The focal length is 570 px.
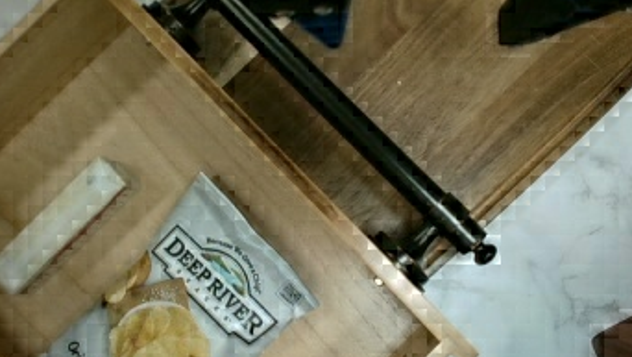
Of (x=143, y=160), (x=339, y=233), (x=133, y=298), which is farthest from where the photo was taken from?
(x=143, y=160)

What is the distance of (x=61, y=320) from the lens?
434 millimetres

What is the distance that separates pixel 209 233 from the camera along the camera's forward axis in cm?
41.3

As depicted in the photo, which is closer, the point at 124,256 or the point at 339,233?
the point at 339,233

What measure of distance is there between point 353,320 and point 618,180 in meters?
0.229

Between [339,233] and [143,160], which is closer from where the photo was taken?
[339,233]

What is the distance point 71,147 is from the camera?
45.1cm

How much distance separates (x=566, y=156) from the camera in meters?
0.446

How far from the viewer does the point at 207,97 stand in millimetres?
362

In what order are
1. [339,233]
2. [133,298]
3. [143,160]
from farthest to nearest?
[143,160], [133,298], [339,233]

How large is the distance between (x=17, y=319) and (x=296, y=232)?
0.225 meters

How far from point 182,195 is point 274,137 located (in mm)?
85

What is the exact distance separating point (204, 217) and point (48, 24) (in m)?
0.167

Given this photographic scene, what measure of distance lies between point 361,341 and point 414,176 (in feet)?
0.435

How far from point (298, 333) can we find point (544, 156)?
230 millimetres

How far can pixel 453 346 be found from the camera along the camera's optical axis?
32.9 cm

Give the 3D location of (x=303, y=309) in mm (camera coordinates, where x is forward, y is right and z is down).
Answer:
(406, -9, 94)

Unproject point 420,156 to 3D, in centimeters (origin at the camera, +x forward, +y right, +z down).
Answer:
(44.6, 8.1, -1.7)

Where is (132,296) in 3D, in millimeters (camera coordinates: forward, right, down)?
(404, -131, 84)

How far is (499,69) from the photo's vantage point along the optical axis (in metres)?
0.445

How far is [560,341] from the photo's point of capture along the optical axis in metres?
0.432

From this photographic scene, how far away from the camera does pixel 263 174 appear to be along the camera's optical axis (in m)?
0.438

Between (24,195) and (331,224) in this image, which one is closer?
(331,224)
